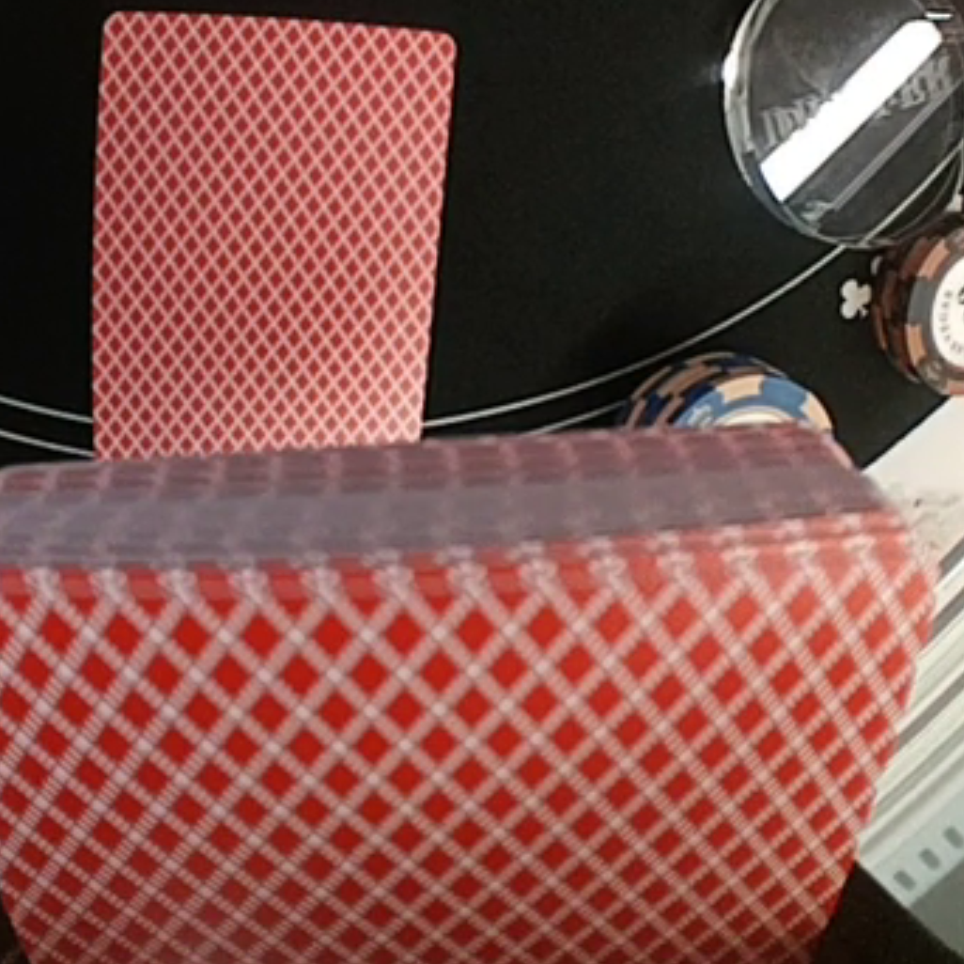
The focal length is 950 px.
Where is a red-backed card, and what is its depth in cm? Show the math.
Pixel: (269, 150)
Edge pixels: (98, 233), (436, 245)
Span in the image = sqrt((436 - 98)**2 + (245 - 233)**2) = 338 px
True span ~ 6.2 cm
Distance = focal length * true span / span in the image = 950 * 6.2 / 338 = 17.4 cm
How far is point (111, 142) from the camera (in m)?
0.161
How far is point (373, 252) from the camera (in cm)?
17.4
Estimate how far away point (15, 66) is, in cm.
15.5
